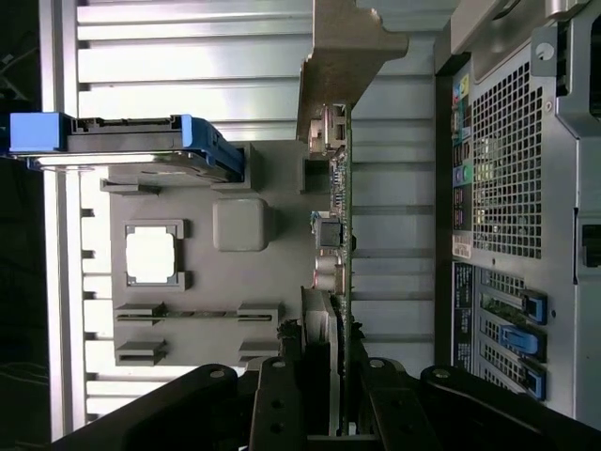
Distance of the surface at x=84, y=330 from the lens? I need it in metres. 0.358 metres
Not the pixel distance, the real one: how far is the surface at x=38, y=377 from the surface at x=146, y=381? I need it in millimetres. 1203 millimetres
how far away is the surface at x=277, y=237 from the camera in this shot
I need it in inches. 13.4 inches
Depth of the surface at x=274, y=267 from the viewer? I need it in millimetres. 341 millimetres
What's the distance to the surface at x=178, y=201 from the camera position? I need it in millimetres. 341 millimetres
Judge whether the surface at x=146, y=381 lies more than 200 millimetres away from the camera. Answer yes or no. yes
